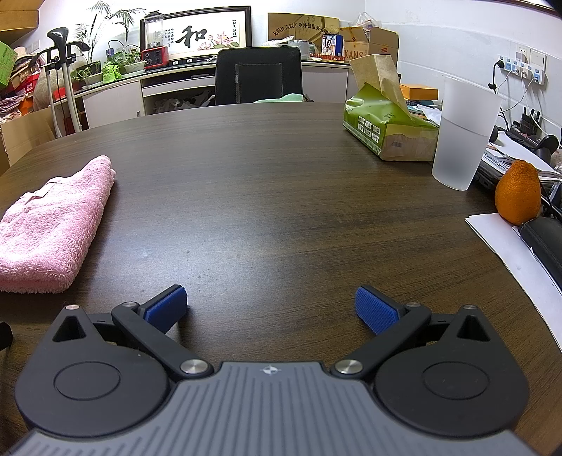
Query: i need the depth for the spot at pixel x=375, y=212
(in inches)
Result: 9 in
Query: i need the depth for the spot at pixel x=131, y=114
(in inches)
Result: 52 in
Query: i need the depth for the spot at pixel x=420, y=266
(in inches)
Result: 7 in
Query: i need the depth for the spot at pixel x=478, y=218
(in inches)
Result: 9 in
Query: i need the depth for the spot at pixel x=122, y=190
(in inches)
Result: 10 in
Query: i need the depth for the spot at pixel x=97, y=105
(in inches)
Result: 48 in
